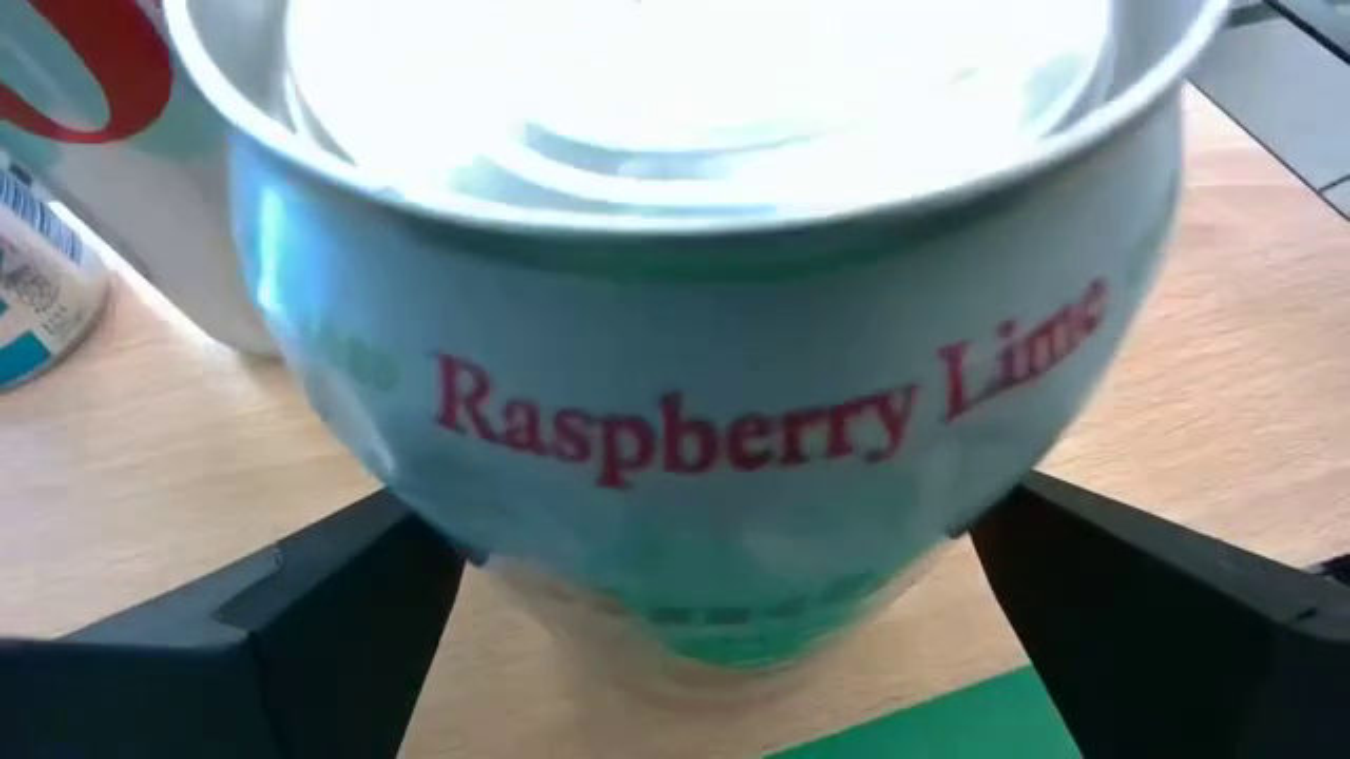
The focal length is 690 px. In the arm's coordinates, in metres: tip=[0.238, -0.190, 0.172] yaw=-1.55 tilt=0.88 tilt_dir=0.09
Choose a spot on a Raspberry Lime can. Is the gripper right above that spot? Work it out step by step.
Raspberry Lime can: pixel (697, 359)
Spot straight below the gripper: (740, 562)
Gap right in the picture ≈ -0.003 m
Gap up in the picture ≈ -0.011 m, ignoring height (the point only appears above the landing spot because of the viewpoint)
Picture right, in the arm's axes = (cos(yaw), sin(yaw)) = (cos(-1.55), sin(-1.55)) = (0.021, -1.000)
Picture up, in the arm's axes = (-sin(yaw), cos(yaw)) = (1.000, 0.021)
Move = gap right × picture right + gap up × picture up = -0.003 × (0.021, -1.000) + (-0.011) × (1.000, 0.021) = (-0.011, 0.003) m
Target = tip + move = (0.238, -0.190) + (-0.011, 0.003) = (0.227, -0.187) m
Distance to move = √((-0.011)² + 0.003²) = 0.011 m
Lined up (within 0.02 m)? 0.011 < 0.02, so yes
